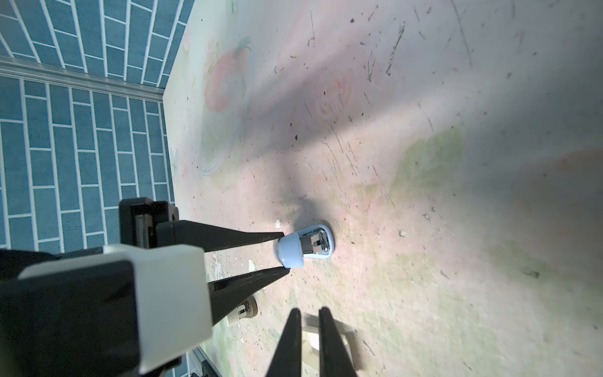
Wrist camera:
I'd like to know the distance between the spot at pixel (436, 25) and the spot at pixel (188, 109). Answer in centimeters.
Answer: 51.1 cm
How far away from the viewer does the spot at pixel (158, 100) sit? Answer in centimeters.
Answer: 71.3 cm
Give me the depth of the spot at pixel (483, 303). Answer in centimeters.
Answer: 11.3 cm
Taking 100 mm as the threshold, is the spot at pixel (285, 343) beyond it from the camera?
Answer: no
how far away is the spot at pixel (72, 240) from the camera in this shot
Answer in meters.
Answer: 0.556 m
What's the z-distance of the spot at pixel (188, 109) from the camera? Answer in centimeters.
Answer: 48.5 cm
